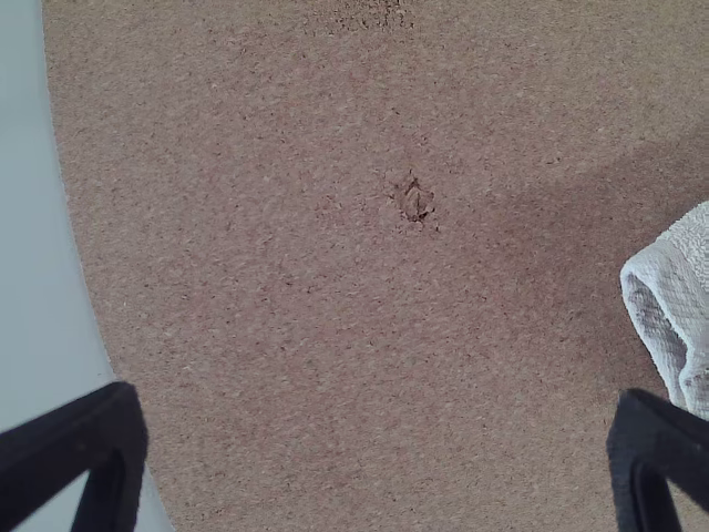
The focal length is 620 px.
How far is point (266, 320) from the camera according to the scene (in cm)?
20.2

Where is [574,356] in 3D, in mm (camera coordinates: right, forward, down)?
(70, 211, 29)

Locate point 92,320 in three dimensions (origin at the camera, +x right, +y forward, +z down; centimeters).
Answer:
(-10.5, 19.9, 1.6)

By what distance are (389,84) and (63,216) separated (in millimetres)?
128

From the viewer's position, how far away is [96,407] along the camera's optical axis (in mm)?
75

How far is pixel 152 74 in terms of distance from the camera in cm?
19.5

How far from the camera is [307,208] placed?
0.201 metres

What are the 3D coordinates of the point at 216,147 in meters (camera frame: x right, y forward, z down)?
(-0.056, 0.198, -0.044)

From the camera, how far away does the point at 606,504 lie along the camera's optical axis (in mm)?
216

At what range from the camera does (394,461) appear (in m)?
0.207

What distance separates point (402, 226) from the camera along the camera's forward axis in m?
0.204

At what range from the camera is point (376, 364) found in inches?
8.08

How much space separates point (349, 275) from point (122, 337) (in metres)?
0.085

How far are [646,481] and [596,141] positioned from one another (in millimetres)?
155

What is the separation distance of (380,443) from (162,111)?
0.140 meters

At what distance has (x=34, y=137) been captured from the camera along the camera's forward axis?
0.636 ft

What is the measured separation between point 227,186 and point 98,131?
5.7 centimetres

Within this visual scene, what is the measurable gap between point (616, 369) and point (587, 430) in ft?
0.083
